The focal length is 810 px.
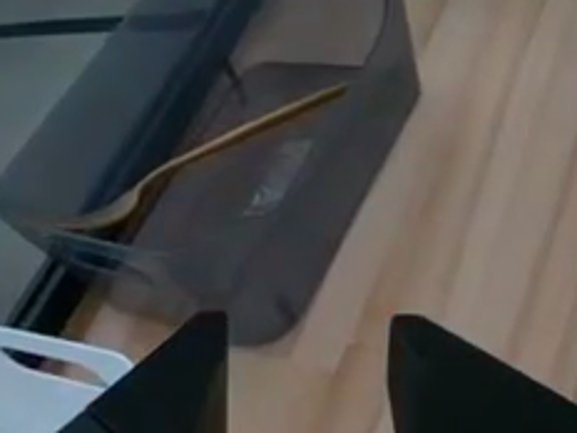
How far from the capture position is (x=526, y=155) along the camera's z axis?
1.205 ft

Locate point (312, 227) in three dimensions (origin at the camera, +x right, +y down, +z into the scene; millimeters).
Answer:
(10, 5, 352)

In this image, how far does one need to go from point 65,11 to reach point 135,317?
2.373 meters

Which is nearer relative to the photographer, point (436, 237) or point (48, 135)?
point (436, 237)

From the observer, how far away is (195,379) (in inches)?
3.23

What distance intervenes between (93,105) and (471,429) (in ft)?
1.207

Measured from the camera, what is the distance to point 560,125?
37.0 centimetres

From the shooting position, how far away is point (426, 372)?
9.0 cm

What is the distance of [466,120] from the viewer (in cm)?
39.4

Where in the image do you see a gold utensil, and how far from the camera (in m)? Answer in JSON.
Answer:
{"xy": [244, 133], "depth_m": 0.400}

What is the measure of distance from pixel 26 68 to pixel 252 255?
89.74 inches

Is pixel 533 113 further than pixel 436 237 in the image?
Yes

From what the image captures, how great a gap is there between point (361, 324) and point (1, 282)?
1611mm

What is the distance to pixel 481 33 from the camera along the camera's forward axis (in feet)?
1.414

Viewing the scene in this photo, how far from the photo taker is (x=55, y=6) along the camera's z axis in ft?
8.580

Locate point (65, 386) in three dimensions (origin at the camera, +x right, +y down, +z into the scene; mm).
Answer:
(-90, 68, 319)

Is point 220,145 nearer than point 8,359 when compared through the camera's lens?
No

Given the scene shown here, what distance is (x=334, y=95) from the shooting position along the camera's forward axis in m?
0.423
